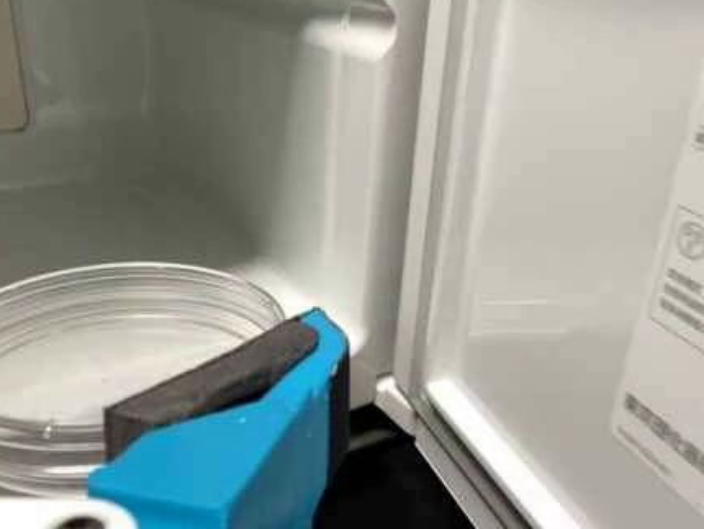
Seen from the camera, pixel (370, 20) lies at a depth of 285 millimeters.
Of pixel (473, 372) and pixel (272, 172), the one nearer the lens is pixel (473, 372).
Of the two, pixel (637, 136) and pixel (491, 36), the one nearest the camera is pixel (637, 136).
The camera sees pixel (578, 395) at a depth of 218 millimeters.
The picture puts pixel (572, 45) at a depth of 200 millimeters.
The distance separating pixel (370, 20) and pixel (578, 395) is roughly 159 millimeters.
